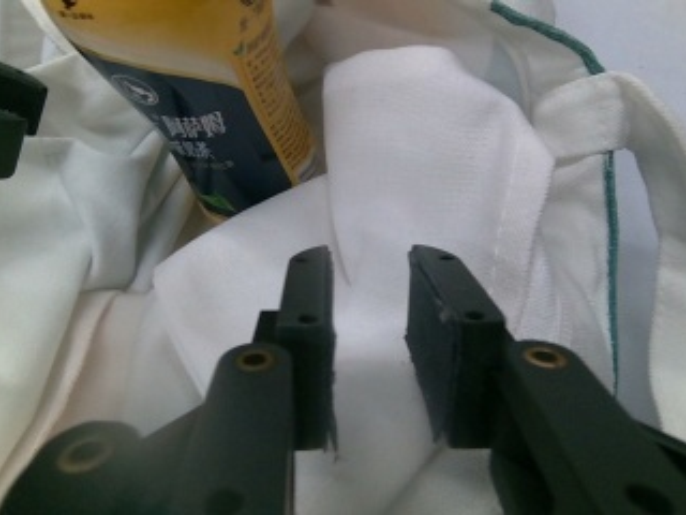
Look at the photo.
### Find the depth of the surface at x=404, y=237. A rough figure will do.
Roughly 148mm.

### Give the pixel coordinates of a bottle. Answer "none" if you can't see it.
x=200, y=97

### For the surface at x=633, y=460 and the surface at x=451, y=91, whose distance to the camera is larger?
The surface at x=451, y=91.

